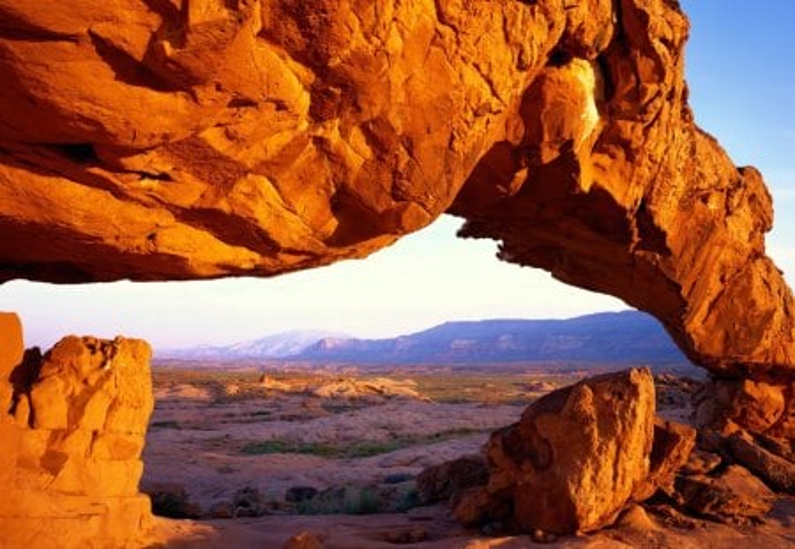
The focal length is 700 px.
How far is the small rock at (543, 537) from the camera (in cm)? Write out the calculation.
Edges: (532, 533), (557, 539)
True size ≈ 31.9 cm
Apparent size = √((557 − 532)² + (539 − 533)²) = 26 px
Depth = focal length × true size / apparent size = 700 × 31.9 / 26 = 858.8 cm
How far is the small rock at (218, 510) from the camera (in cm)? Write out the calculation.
Edges: (207, 511), (232, 511)
True size ≈ 39.4 cm
Apparent size = 232 − 207 = 25 px
Depth = focal length × true size / apparent size = 700 × 39.4 / 25 = 1103.2 cm
